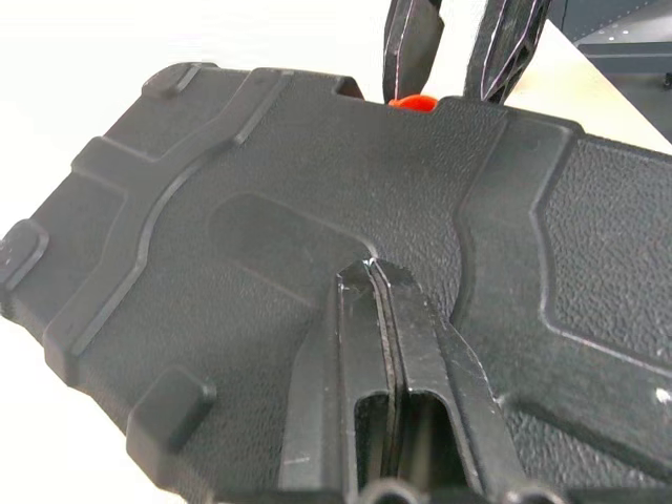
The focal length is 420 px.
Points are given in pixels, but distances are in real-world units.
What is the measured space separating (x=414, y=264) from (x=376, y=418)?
2.29 inches

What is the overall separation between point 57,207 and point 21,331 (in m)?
0.056

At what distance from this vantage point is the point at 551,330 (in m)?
0.092

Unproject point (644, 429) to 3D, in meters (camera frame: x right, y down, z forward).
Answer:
(0.059, 0.034, 0.078)

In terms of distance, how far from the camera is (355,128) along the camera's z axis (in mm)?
142

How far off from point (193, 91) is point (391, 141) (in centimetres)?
10.2

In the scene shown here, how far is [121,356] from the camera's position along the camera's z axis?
0.421 feet

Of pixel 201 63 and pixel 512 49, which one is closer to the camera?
pixel 512 49

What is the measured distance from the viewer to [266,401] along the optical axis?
0.106 m

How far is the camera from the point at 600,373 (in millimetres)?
85

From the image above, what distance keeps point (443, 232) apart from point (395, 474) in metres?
0.066

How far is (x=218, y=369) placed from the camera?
115 mm

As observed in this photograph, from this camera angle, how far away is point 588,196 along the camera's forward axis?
105 millimetres

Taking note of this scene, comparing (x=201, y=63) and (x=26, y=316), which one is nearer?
(x=26, y=316)

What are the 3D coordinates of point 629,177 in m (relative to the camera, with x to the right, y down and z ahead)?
(0.075, -0.019, 0.104)

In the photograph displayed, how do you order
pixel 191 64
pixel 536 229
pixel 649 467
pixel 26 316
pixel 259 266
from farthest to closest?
pixel 191 64 > pixel 26 316 > pixel 259 266 > pixel 536 229 > pixel 649 467

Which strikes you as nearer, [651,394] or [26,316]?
[651,394]

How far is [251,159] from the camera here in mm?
151

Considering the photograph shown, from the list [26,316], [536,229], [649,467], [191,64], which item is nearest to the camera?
[649,467]

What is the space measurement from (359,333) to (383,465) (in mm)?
20

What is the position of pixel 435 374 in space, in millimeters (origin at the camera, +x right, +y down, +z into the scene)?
(15, 18, 61)

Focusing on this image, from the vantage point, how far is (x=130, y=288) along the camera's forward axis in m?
0.140

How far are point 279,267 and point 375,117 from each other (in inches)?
2.41
